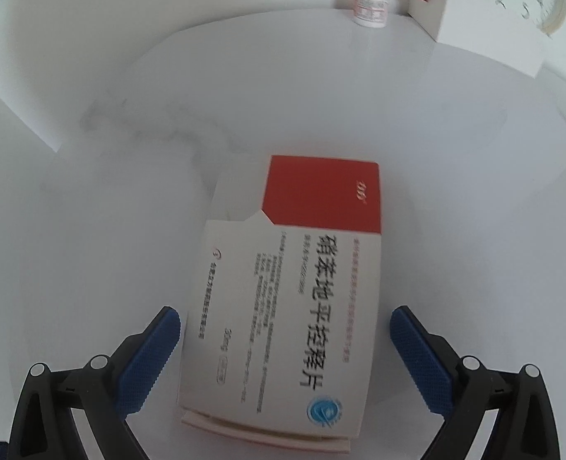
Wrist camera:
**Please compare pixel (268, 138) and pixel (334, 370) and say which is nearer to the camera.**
Going with pixel (334, 370).

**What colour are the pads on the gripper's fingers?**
The pads on the gripper's fingers are dark blue.

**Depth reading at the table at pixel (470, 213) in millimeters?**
Approximately 117 mm.

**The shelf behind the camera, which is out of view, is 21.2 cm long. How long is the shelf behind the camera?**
The shelf behind the camera is 21.2 cm long.

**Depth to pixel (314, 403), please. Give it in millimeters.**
Depth: 77 mm.

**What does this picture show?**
A box with Chinese writing on it lies on a pale surface between the two fingers of a gripper.

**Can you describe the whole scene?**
A white and red box printed with Chinese characters lies on a smooth, pale tabletop. Two black gripper fingers with blue pads reach in from the bottom corners, one on each side of the box. A few other items are partly visible along the top edge of the view.

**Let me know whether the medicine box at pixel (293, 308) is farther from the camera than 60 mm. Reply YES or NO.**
YES.

